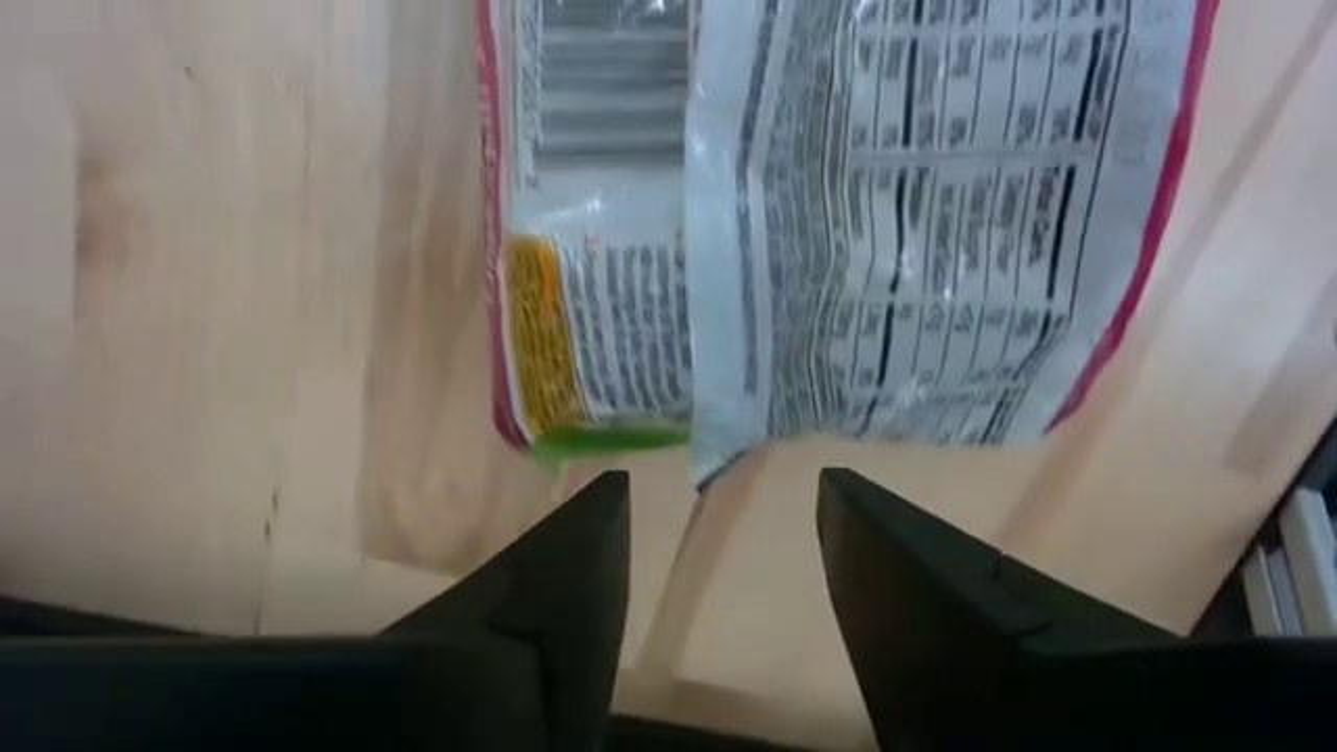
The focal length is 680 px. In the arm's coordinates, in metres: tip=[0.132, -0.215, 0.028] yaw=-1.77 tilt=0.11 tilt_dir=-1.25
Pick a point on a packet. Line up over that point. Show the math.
Packet: pixel (941, 138)
Spot straight below the gripper: (699, 412)
Error right in the image ≈ 0.030 m
Error up in the image ≈ 0.055 m
Image right, in the arm's axes = (cos(yaw), sin(yaw)) = (cos(-1.77), sin(-1.77)) = (-0.198, -0.980)
Image up, in the arm's axes = (-sin(yaw), cos(yaw)) = (0.980, -0.198)
Move = error right * image right + error up * image up = 0.030 * (-0.198, -0.980) + 0.055 * (0.980, -0.198) = (0.048, -0.040) m
Goal = tip + move = (0.132, -0.215) + (0.048, -0.040) = (0.180, -0.255) m
Distance to move = sqrt(0.048^2 + (-0.040)^2) = 0.062 m
Lined up before the move (within 0.02 m)? 0.062 >= 0.02, so no
